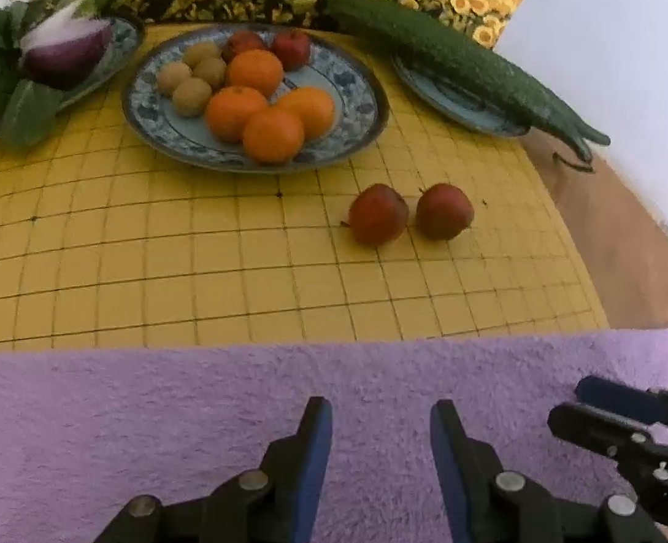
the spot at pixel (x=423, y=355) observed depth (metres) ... 0.17
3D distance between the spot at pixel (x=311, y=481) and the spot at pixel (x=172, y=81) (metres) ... 0.23
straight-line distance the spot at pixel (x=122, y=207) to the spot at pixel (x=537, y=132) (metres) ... 0.39
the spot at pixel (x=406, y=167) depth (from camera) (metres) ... 0.24
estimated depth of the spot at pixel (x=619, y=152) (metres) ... 0.36
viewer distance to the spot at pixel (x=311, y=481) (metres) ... 0.08
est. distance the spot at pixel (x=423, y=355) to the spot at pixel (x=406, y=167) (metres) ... 0.13
